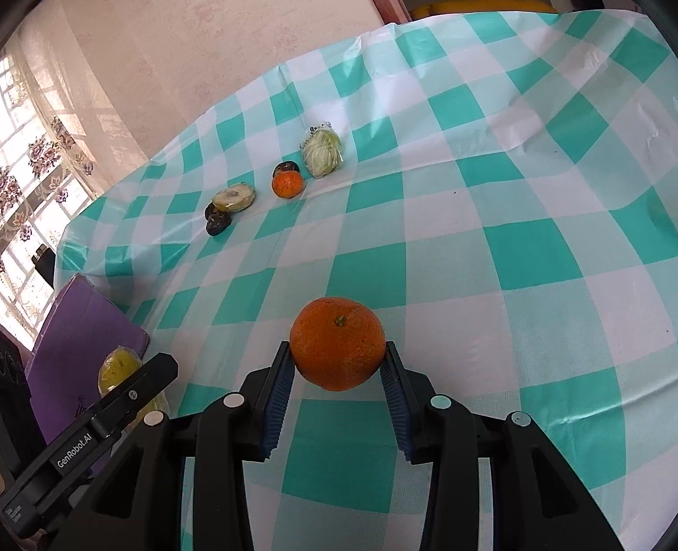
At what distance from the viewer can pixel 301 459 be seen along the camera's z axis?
0.381 feet

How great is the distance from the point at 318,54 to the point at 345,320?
40.6 centimetres

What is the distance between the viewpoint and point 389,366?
3.81 inches

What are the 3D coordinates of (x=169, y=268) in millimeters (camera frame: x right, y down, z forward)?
(-272, -13, 379)

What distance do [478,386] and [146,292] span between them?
464 mm

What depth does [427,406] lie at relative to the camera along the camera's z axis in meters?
0.07

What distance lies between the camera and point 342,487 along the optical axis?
0.10 metres

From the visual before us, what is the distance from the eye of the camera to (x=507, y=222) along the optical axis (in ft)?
0.54

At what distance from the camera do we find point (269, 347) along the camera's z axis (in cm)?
17.9

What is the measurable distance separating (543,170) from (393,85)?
222 millimetres

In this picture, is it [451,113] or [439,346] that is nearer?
[439,346]

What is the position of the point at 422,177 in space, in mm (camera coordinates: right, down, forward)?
(80, -94, 242)

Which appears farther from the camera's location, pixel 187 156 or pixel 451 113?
pixel 187 156

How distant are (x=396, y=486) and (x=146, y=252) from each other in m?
0.47

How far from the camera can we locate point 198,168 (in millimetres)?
440

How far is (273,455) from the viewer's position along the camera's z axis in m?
0.12

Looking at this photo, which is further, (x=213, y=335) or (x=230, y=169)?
(x=230, y=169)
